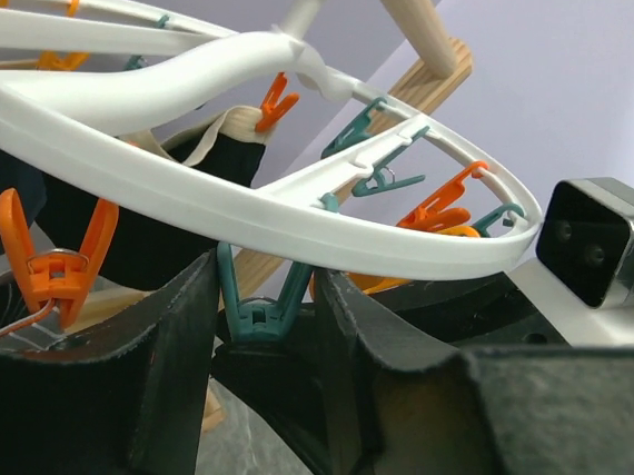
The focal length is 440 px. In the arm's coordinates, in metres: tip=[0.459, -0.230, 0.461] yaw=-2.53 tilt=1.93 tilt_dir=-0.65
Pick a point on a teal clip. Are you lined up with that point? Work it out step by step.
Teal clip: at (256, 319)
Where the gripper would land if it went straight down: (265, 262)
Offset right in the image ≈ 0.011 m (measured parallel to the ground, though from here the point appears left of the landing spot)
Offset up in the image ≈ -0.003 m
Image right, in the arm's axes = (cos(yaw), sin(yaw)) = (cos(-2.53), sin(-2.53)) = (-0.819, -0.574)
Image up, in the arm's axes = (-sin(yaw), cos(yaw)) = (0.574, -0.819)
Move = offset right × image right + offset up × image up = 0.011 × (-0.819, -0.574) + (-0.003) × (0.574, -0.819) = (-0.011, -0.004) m
Goal = tip + move = (0.459, -0.230) + (-0.011, -0.004) = (0.448, -0.234) m
Distance to move = √((-0.011)² + (-0.004)²) = 0.012 m
Lined up (within 0.02 m)? 0.012 < 0.02, so yes
